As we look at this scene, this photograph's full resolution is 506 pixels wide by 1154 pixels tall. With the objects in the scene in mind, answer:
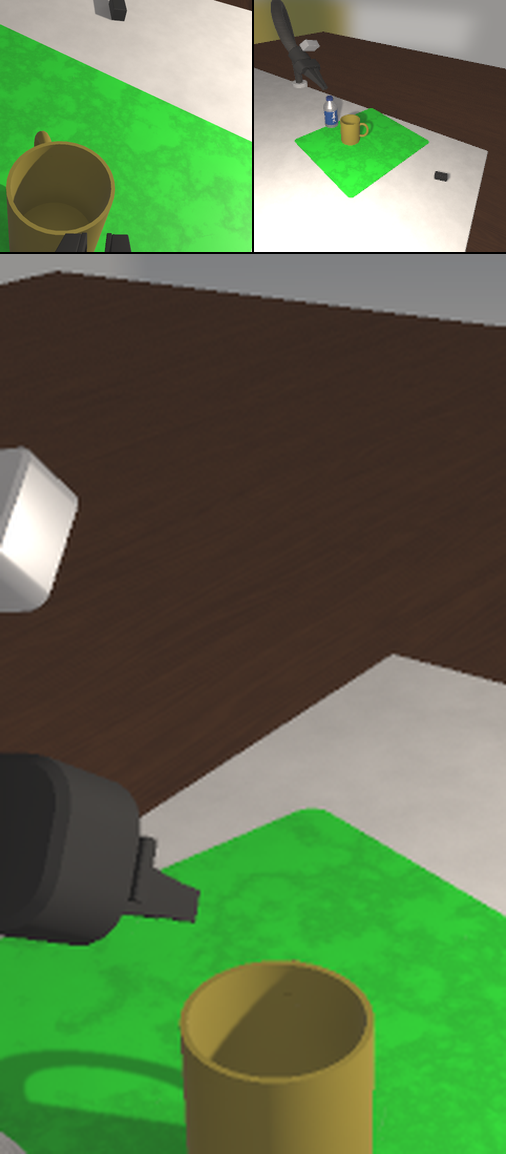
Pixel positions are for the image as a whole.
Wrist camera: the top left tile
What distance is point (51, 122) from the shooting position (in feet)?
1.47

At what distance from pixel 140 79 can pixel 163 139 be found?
105mm

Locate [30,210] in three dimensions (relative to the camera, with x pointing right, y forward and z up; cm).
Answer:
(-9.3, 37.1, -8.2)

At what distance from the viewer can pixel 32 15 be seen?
1.877 feet

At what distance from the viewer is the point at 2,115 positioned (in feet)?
1.45

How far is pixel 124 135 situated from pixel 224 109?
0.528ft

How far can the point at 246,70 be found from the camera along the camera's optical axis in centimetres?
59.8

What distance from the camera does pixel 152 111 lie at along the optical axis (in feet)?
1.62

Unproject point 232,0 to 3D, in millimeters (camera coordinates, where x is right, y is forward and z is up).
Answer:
(631, 2248, 743)

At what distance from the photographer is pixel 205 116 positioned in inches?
20.17

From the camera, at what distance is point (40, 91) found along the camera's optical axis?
0.48 meters

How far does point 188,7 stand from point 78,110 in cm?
33.4

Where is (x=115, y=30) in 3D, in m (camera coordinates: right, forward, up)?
(-0.016, 0.593, 0.149)

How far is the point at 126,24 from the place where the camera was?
1.998 ft

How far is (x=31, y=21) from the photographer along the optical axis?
22.13 inches
